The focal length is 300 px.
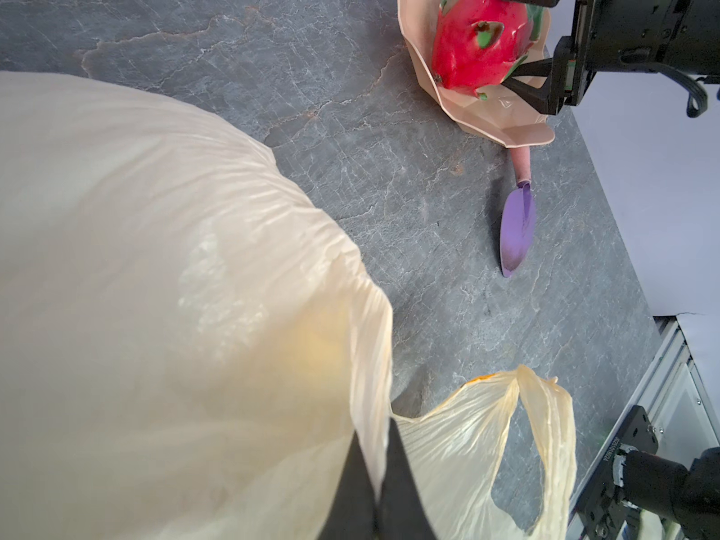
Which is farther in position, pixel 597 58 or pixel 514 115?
pixel 514 115

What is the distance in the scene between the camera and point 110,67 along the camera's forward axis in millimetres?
227

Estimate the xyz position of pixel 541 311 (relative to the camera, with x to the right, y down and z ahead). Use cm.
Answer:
(23.7, 5.1, 39.0)

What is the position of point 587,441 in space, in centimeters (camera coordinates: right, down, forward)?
(30.0, 21.1, 39.2)

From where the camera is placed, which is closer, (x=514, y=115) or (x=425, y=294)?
(x=425, y=294)

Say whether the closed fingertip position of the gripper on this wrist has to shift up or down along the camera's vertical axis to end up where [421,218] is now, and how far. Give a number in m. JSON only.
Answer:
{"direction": "up", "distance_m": 0.103}

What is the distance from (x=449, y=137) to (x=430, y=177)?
0.208 ft

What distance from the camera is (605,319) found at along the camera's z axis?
1.478ft

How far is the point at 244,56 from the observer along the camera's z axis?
0.271 meters

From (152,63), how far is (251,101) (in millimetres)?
73

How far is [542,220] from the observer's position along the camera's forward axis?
419mm

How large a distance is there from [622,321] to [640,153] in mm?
252

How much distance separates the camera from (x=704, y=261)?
0.478 metres

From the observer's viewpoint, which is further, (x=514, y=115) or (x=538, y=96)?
(x=514, y=115)

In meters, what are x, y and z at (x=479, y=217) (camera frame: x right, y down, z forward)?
(0.146, -0.060, 0.365)

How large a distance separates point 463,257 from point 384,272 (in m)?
0.107

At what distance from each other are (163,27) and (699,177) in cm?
69.6

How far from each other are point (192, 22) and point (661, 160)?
2.111 feet

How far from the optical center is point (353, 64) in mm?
319

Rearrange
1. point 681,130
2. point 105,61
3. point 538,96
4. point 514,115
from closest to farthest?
point 105,61
point 538,96
point 514,115
point 681,130

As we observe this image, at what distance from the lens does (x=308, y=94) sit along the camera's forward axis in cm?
29.2

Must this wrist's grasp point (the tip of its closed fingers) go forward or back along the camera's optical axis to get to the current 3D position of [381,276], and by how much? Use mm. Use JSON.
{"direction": "forward", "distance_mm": 202}

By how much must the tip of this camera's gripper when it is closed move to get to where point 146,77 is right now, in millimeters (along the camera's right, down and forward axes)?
(-166, -188, 141)

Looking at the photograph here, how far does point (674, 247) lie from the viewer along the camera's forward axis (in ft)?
1.618

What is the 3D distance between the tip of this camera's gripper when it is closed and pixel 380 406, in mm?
11

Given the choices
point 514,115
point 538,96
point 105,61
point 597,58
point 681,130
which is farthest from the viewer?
point 681,130

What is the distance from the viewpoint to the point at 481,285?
1.154 ft
